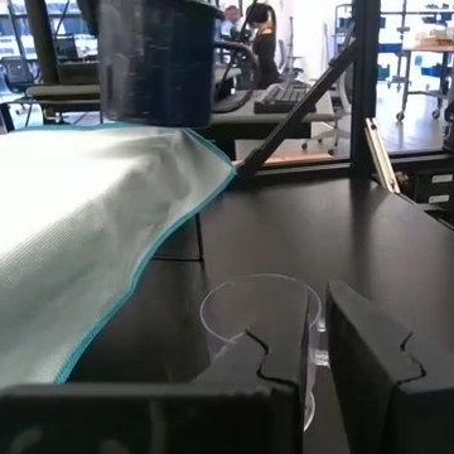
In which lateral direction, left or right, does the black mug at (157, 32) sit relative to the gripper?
Confirmed: left.
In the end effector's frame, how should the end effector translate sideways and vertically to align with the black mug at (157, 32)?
You'd move 94 mm left and 88 mm up.
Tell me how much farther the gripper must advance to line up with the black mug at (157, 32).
Roughly 207 mm ahead of the tips.
